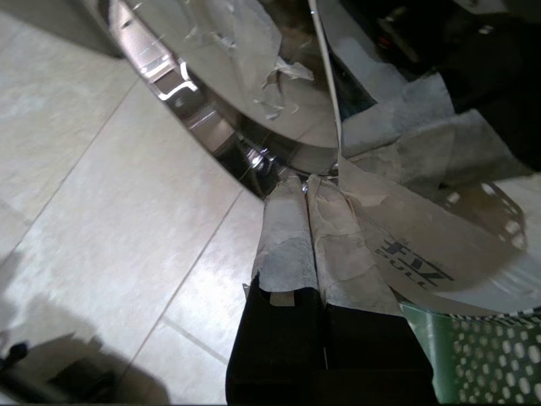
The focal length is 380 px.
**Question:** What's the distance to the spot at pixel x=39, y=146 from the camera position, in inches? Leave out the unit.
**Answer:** 32.7

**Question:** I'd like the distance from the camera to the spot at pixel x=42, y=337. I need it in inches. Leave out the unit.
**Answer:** 28.6

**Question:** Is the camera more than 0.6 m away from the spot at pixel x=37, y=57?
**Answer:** Yes

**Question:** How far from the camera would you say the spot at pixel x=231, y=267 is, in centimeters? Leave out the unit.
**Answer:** 72.9

